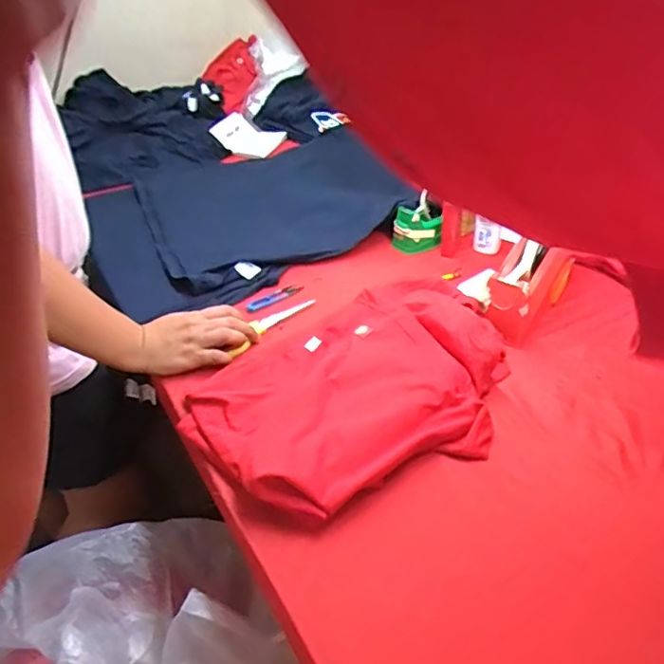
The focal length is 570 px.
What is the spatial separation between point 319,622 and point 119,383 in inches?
20.07

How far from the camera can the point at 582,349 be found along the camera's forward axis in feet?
2.569

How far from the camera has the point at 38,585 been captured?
0.693 metres

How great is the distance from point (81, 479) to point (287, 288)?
46.4 centimetres

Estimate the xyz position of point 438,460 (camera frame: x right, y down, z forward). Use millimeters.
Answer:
(117, 141, 631)

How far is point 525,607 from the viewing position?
1.733ft

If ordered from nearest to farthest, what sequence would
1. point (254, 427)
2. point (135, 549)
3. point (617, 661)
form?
point (617, 661) < point (254, 427) < point (135, 549)

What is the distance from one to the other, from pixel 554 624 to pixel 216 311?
21.07 inches

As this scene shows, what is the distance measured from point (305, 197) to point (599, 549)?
2.848 feet

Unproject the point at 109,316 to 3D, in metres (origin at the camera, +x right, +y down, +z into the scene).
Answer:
(-0.321, -0.023, 0.829)

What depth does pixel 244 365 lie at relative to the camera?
0.753 meters

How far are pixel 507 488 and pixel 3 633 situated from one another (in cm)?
62.2

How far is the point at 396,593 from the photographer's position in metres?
0.541

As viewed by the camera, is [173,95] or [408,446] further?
[173,95]

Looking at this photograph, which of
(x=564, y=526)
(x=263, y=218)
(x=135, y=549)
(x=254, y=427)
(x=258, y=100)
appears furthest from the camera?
(x=258, y=100)

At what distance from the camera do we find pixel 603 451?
648 millimetres

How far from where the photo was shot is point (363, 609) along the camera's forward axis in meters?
0.527

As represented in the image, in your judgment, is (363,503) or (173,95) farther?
(173,95)

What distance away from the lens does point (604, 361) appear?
2.496 ft

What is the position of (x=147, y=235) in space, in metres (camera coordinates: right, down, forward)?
(-0.329, -0.172, 1.026)

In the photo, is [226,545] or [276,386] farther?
[226,545]

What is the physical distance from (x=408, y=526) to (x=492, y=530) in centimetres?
8.6

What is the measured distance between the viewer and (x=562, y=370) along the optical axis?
0.749 meters
